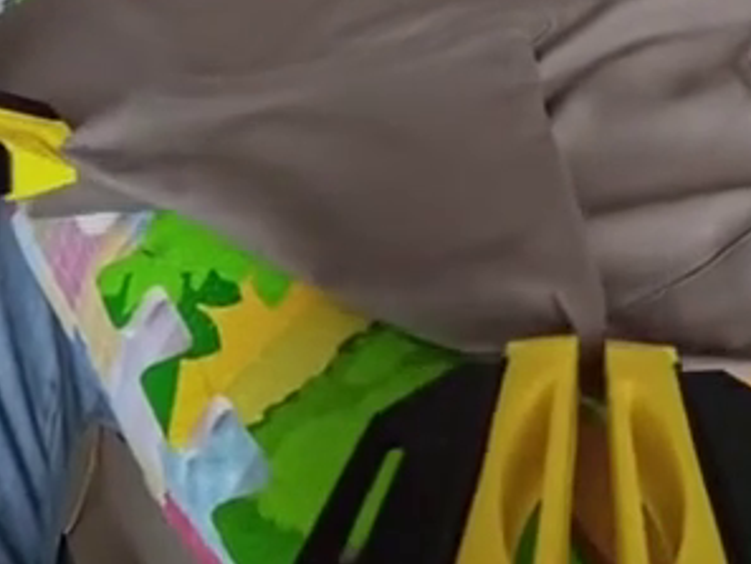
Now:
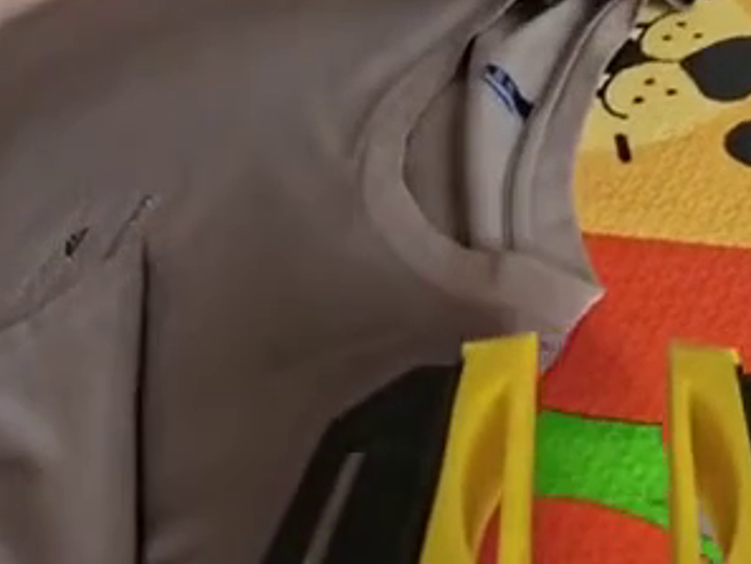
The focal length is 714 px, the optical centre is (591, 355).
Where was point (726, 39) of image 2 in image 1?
out of view
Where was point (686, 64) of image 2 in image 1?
out of view
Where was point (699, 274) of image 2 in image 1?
out of view
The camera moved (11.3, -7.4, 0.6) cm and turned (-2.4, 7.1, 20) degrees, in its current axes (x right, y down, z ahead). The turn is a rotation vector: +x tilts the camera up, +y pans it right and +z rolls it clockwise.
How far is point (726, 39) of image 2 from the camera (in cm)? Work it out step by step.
Match in image 1: out of view, so can't triangulate
Estimated depth ≈ 37.4 cm
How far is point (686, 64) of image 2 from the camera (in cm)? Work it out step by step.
Match in image 1: out of view, so can't triangulate
Estimated depth ≈ 36.5 cm
